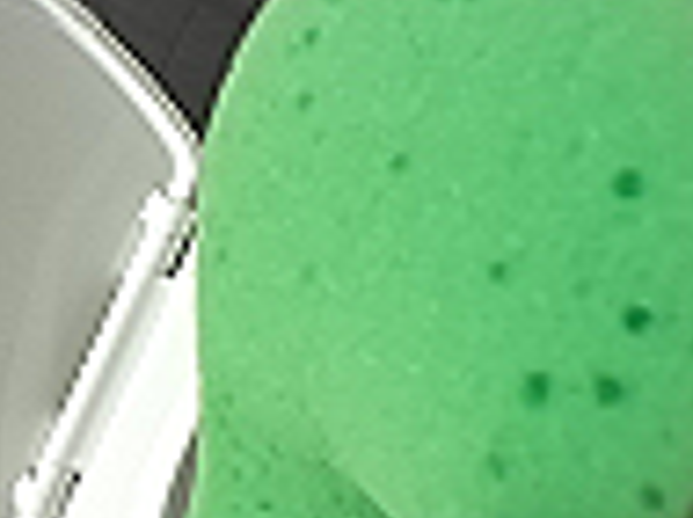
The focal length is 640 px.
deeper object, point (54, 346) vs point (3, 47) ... Point (54, 346)
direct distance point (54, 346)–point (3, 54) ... 17 centimetres
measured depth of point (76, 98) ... 34 centimetres
